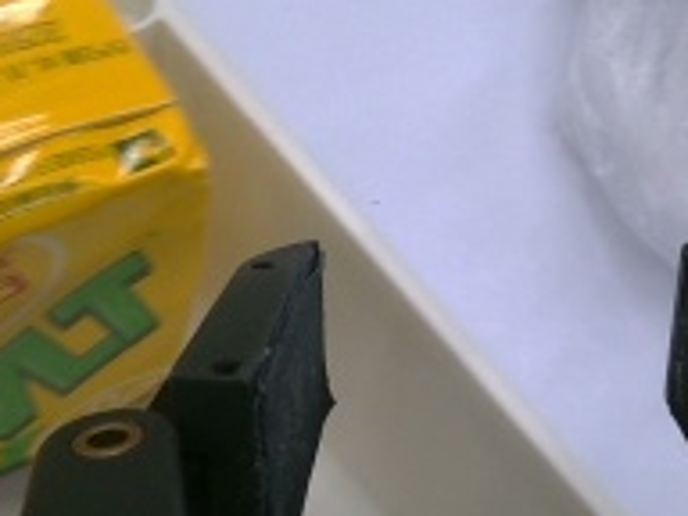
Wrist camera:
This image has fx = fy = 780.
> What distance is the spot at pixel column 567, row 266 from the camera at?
25.9 cm
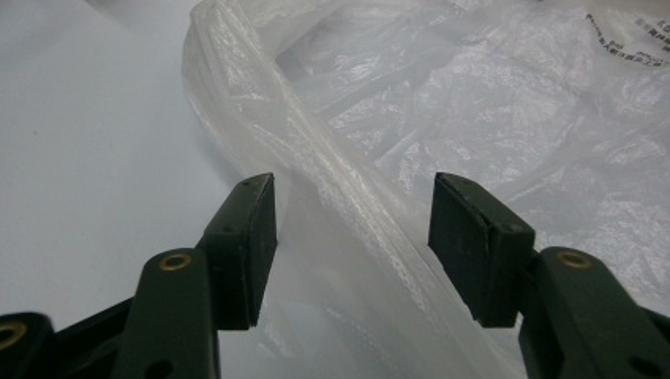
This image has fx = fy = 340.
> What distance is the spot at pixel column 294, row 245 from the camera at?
15.2 cm
